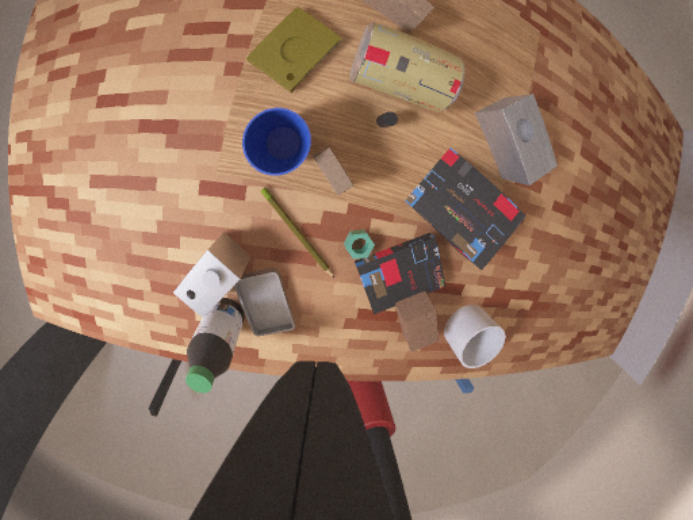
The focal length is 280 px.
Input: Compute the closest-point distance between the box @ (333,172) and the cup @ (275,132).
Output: 0.007 meters
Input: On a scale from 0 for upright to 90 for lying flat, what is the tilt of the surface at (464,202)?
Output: 63°
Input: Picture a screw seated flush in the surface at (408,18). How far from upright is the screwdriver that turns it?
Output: 90°
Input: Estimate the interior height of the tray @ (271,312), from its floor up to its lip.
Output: 0.012 meters
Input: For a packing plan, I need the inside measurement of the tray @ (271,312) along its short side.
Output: 0.056 meters
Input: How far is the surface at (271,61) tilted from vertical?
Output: 90°
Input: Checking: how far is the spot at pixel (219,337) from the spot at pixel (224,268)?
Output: 0.082 meters
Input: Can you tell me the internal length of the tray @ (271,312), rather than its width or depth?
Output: 0.086 meters
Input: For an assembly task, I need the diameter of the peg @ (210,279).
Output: 0.020 meters
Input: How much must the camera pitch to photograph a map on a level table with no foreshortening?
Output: 23°
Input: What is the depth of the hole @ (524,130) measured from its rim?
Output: 0.014 meters
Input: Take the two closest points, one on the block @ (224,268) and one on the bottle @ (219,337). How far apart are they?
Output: 0.009 meters
